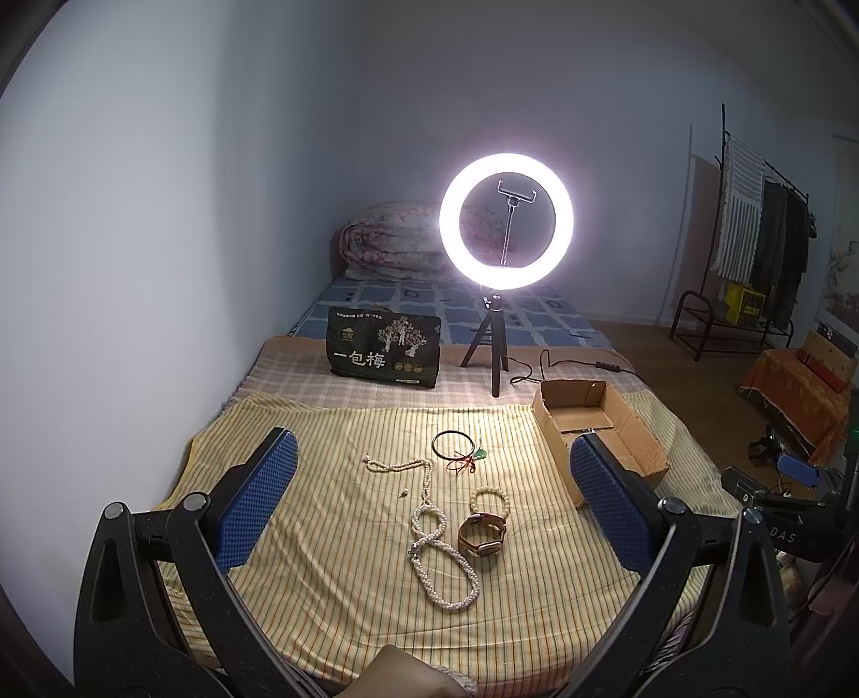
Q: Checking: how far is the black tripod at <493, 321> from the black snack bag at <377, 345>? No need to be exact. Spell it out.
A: Nine inches.
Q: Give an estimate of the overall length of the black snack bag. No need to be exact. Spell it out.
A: Nine inches.
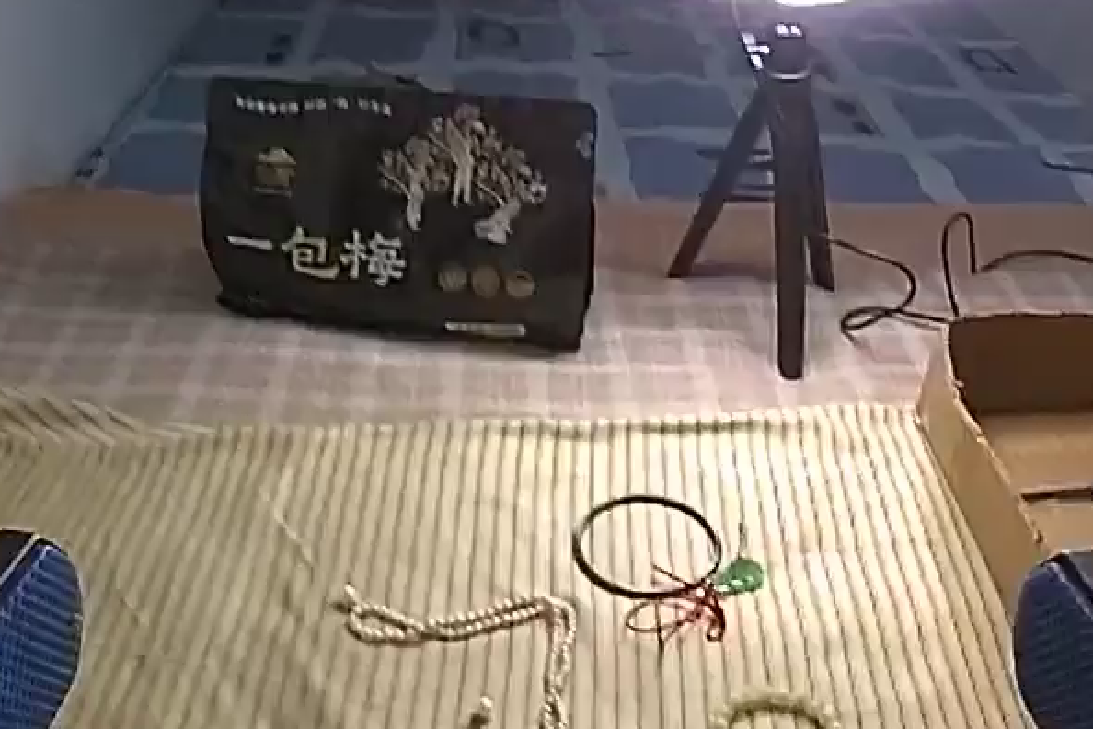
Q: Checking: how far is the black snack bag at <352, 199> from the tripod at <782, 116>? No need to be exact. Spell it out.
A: Ten inches.
